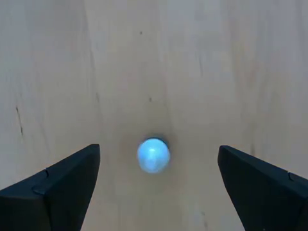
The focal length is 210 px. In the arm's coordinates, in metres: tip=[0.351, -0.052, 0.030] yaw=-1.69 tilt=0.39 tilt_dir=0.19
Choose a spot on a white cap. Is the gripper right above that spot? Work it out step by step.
White cap: at (153, 156)
Going straight down, the gripper lands at: (158, 153)
Error right in the picture ~ -0.003 m
Error up in the picture ~ 0.000 m
Picture right, in the arm's axes = (cos(yaw), sin(yaw)) = (cos(-1.69), sin(-1.69)) = (-0.119, -0.993)
Picture up, in the arm's axes = (-sin(yaw), cos(yaw)) = (0.993, -0.119)
Move = error right * picture right + error up * picture up = -0.003 * (-0.119, -0.993) + 0.000 * (0.993, -0.119) = (0.000, 0.003) m
Target = tip + move = (0.351, -0.052) + (0.000, 0.003) = (0.351, -0.049) m
Distance to move = sqrt(0.000**2 + 0.003**2) = 0.003 m
Lined up (within 0.02 m)? 0.003 < 0.02, so yes
